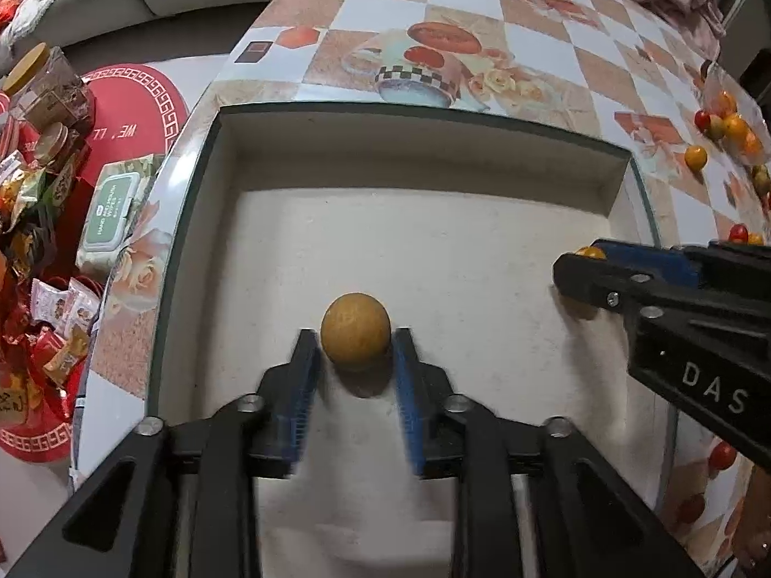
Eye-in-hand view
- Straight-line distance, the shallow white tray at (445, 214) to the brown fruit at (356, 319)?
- 7.0 cm
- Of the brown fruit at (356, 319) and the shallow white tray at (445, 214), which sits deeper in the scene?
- the shallow white tray
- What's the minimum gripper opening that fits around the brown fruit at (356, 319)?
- 2.4 cm
